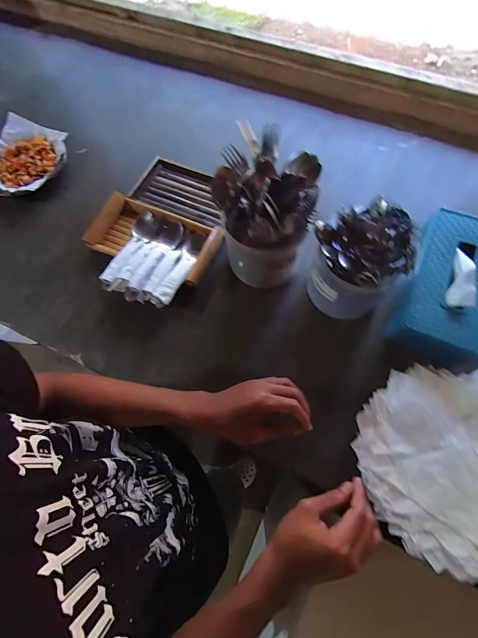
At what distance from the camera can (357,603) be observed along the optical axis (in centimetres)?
69.5

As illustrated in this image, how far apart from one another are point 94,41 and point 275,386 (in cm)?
113.8

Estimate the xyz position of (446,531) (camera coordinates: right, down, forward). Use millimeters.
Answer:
(272, 278, 398)

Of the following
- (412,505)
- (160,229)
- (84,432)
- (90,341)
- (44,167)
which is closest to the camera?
(84,432)

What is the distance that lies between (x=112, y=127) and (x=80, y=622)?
1.02 meters

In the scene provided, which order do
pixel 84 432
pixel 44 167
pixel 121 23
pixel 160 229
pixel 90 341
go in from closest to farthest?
1. pixel 84 432
2. pixel 90 341
3. pixel 160 229
4. pixel 44 167
5. pixel 121 23

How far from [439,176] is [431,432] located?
0.52 m

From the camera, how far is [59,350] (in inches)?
21.67

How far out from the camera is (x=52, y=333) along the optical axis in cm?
56.7

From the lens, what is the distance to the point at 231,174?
41.7 centimetres

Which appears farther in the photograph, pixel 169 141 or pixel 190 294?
pixel 169 141

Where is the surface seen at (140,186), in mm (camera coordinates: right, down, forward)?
(-215, -288, 659)

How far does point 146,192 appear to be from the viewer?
655 mm

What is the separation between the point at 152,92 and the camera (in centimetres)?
78.3

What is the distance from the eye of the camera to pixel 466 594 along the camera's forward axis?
637mm

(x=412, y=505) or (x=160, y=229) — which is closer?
(x=412, y=505)

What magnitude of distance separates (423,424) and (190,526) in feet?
1.26

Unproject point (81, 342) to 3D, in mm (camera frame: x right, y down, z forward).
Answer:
(-290, 42, 558)

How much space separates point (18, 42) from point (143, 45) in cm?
30.6

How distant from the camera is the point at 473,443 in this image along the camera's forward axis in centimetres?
43.9

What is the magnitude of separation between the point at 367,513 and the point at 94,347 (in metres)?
0.49

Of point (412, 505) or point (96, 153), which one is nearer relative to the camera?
point (412, 505)

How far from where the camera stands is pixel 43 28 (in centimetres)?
89.3
